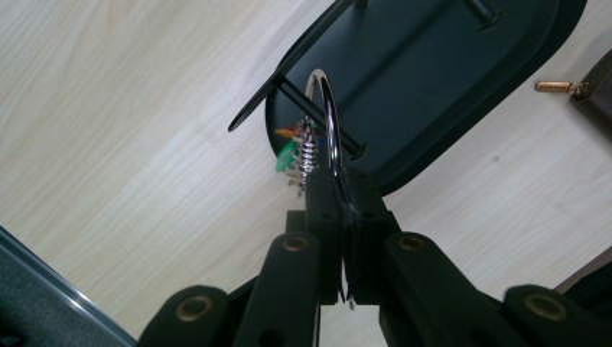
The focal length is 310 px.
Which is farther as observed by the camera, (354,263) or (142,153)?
(142,153)

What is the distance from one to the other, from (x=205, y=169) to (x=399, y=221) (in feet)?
0.644

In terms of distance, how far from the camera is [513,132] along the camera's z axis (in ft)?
0.963

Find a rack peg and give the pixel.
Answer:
(318, 114)

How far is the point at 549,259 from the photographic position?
318 millimetres

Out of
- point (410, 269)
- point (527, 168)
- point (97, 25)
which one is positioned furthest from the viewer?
point (527, 168)

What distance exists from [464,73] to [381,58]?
0.076 m

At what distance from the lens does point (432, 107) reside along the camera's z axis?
28.8cm

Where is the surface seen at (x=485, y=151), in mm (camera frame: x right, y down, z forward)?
(171, -22, 297)

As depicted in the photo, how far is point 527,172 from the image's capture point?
301mm

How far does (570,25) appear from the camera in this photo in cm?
25.5

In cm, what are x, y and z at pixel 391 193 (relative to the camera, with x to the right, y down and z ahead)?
(8.3, 1.9, 30.4)

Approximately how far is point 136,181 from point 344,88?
0.715ft

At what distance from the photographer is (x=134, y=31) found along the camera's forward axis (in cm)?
27.7

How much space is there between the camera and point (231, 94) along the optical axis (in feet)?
0.944

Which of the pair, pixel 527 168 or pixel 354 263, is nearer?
pixel 354 263

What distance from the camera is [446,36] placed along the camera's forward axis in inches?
10.83

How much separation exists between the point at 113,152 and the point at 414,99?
0.289m
